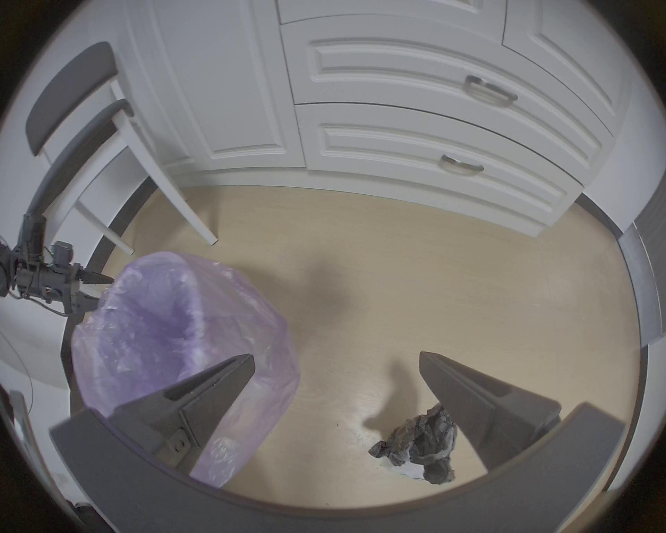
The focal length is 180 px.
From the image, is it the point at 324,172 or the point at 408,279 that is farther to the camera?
the point at 324,172

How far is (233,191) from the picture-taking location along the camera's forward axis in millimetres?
596

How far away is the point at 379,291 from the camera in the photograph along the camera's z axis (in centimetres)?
37.9

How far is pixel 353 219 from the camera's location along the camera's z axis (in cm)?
48.1

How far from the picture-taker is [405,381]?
0.29 m

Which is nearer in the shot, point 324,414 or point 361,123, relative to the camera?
point 324,414

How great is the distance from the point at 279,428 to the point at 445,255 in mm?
528

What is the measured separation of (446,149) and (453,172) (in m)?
0.07

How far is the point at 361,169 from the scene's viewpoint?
0.43m

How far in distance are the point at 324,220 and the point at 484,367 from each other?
0.52 meters

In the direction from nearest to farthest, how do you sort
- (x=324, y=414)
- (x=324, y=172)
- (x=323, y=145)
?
(x=324, y=414) → (x=323, y=145) → (x=324, y=172)

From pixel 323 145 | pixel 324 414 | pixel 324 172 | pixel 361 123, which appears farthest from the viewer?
pixel 324 172

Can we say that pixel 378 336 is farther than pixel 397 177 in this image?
No

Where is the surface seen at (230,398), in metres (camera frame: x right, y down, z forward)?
(-0.047, 0.060, 0.064)

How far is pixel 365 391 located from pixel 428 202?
1.666 ft

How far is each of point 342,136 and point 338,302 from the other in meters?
0.38

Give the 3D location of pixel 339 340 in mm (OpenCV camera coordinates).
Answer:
(14, 144, 337)

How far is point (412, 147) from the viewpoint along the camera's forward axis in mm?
345

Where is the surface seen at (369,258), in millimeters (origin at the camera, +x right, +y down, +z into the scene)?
(87, -20, 420)

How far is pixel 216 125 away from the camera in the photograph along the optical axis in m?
0.38

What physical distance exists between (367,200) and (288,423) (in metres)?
0.58

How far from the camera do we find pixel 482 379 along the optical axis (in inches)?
1.95

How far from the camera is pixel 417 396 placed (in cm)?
27.1
